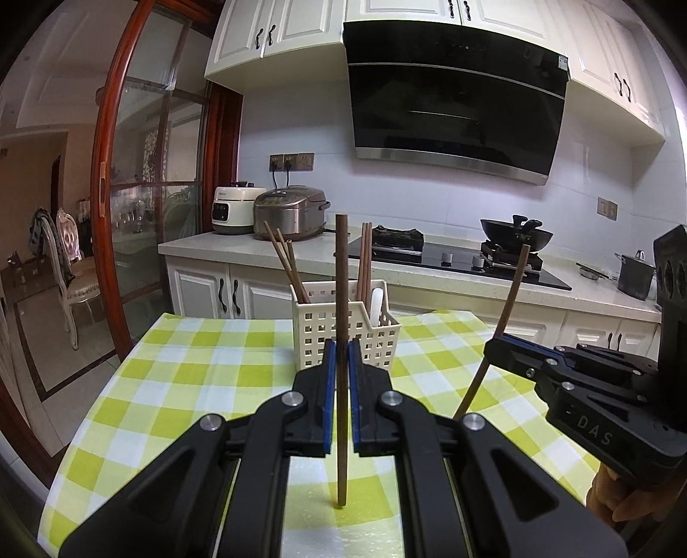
distance from camera to the point at <457, 424>?

0.066 m.

Tell me the distance from the viewpoint to the green checked cloth at <180, 386>.

0.331 m.

depth of the white spoon at <377, 303>

0.401 m.

Distance of the point at <364, 233> from the lens?

0.413 m.

Which is farther out, the point at <196, 117> or the point at <269, 70>?

The point at <196, 117>.

Is the point at <463, 226> nearer to the camera than the point at <250, 344>, or the other way round?

The point at <250, 344>.

what is distance between the white spoon at <377, 303> and the point at <250, 344>

0.257 m.

Estimate the distance that separates the point at <196, 117> and the green checked cloth at <180, 386>.

1.436 m.

